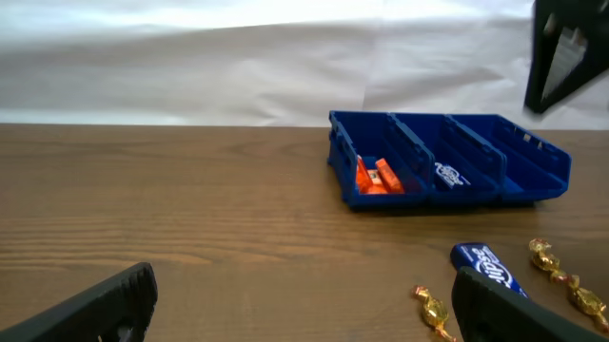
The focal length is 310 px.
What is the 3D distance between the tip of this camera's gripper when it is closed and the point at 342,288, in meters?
0.224

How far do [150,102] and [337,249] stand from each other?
1.490ft

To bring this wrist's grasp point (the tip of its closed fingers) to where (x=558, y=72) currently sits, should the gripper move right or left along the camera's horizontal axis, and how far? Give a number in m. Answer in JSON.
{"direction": "right", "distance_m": 0.173}

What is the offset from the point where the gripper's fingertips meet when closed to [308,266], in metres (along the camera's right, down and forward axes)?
(0.011, 0.064, 0.227)

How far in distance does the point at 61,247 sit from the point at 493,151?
52.5cm

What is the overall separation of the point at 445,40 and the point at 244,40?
0.369 metres

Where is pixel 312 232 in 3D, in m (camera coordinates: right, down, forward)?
(0.017, 0.072, 0.368)

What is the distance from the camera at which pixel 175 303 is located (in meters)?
0.277

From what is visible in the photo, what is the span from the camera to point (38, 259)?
30.9cm

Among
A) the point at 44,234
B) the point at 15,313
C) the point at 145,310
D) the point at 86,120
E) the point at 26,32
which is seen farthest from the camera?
the point at 86,120

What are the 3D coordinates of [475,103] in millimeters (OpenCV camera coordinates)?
(373, -145, 644)

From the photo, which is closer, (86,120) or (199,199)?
(199,199)

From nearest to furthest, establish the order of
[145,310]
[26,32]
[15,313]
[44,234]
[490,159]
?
[145,310], [15,313], [44,234], [490,159], [26,32]

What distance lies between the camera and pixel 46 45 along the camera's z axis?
1.692 feet

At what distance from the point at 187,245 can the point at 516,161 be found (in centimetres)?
49.3

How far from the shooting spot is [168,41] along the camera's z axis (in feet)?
1.730

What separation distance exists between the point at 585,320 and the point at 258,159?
43.4 centimetres

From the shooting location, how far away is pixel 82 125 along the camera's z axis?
1.899 feet

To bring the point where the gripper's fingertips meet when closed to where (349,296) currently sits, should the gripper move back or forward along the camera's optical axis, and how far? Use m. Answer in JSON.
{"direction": "forward", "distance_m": 0.197}

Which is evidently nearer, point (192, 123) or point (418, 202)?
point (418, 202)

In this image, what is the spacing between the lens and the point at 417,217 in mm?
405

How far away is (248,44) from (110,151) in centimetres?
29.5

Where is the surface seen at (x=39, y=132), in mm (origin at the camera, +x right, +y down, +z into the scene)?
(-461, -70, 545)

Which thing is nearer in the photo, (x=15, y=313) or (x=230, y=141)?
(x=15, y=313)

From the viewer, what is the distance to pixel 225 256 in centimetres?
32.7

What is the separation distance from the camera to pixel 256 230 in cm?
36.5

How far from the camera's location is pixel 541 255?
33.8 cm
